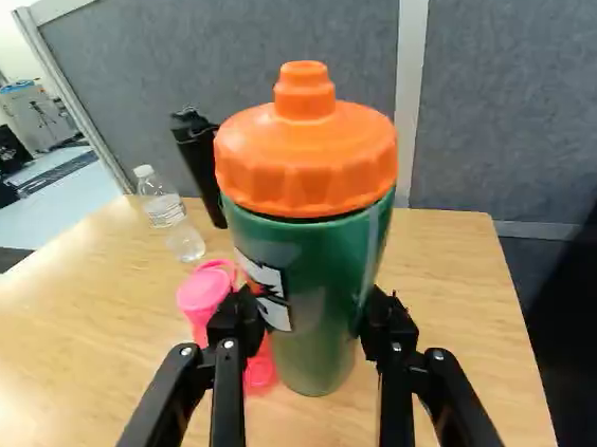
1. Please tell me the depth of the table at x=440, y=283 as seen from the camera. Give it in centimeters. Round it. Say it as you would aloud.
thirty-nine centimetres
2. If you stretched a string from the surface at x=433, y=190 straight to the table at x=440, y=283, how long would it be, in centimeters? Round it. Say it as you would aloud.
twenty-five centimetres
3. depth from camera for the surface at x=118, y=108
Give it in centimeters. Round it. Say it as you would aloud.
seventy-three centimetres
